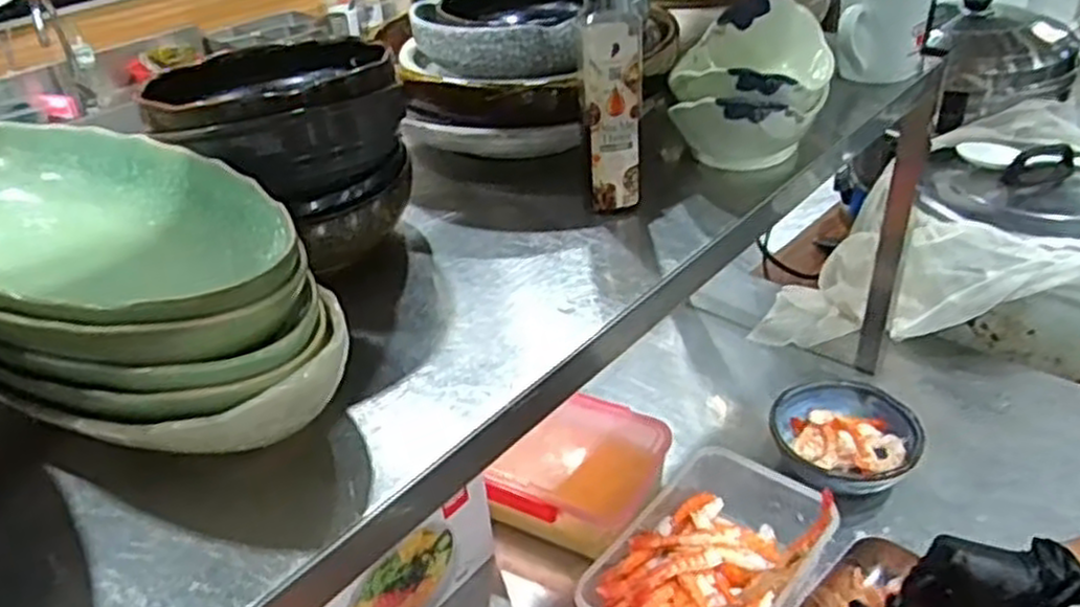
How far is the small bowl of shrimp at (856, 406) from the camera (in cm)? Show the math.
Endpoints: (780, 393), (902, 478)
Actual span ≈ 17.5 cm
Span in the image = √((902 − 780)² + (478 − 393)²) = 149 px
Focal length ≈ 800 px
Depth = focal length × actual span ÷ span in the image = 800 × 17.5 ÷ 149 = 94.0 cm
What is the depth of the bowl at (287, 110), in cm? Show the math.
Endpoints: (141, 122), (404, 99)
Actual span ≈ 18.1 cm
Span in the image = √((404 − 141)² + (122 − 99)²) = 264 px
Depth = focal length × actual span ÷ span in the image = 800 × 18.1 ÷ 264 = 54.8 cm
